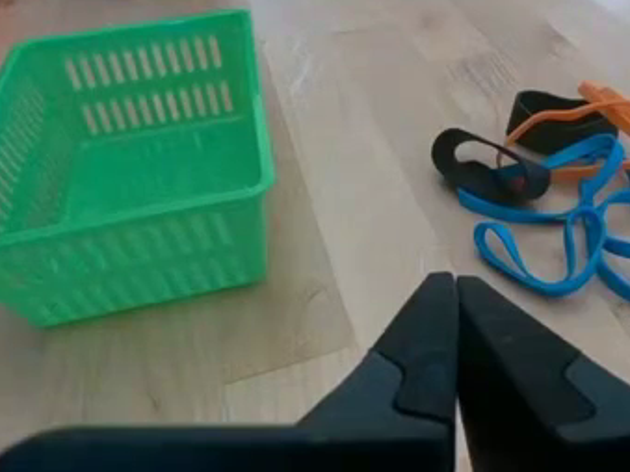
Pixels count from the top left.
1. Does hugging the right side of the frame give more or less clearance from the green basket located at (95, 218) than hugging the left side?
more
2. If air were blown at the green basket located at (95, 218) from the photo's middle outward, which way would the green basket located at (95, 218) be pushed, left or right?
left
